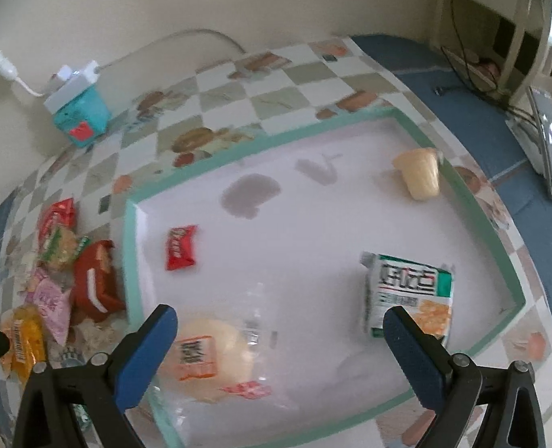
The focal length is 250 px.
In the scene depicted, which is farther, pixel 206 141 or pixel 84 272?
pixel 206 141

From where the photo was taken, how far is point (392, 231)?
18.7cm

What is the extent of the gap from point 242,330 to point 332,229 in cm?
10.4

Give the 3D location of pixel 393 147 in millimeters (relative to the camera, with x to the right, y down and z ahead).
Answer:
(120, -79, 227)

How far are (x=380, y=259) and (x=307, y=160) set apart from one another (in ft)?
0.40

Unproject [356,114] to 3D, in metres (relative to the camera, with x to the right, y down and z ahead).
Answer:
(0.079, -0.108, 0.219)

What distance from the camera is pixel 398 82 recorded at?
28.4 cm

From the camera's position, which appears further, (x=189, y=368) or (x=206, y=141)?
(x=206, y=141)

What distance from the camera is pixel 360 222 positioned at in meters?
0.19

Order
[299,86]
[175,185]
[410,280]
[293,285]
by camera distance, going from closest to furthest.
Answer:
[410,280], [293,285], [175,185], [299,86]

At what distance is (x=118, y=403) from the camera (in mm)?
49

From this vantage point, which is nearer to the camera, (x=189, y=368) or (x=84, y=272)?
(x=189, y=368)

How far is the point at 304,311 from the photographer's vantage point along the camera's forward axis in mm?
169

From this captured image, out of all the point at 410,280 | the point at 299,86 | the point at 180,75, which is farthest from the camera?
the point at 180,75

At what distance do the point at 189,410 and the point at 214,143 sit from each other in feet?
0.86

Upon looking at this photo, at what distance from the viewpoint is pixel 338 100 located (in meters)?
0.27

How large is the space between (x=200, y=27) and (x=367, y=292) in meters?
0.45

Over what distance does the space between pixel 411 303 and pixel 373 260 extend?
39 millimetres

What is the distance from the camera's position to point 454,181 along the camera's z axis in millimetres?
178

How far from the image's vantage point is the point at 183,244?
0.19m

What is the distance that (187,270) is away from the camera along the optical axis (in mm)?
194

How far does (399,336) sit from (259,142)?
0.617 ft

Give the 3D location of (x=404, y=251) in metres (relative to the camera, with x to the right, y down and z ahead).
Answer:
(0.102, 0.021, 0.178)
